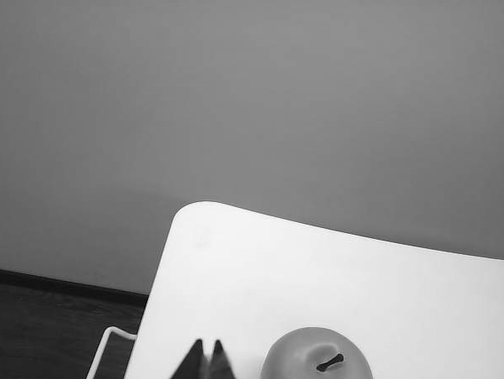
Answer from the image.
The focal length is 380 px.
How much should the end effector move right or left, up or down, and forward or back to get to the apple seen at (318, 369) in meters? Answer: The move is 0.060 m to the right, 0.152 m down and 0.113 m forward.
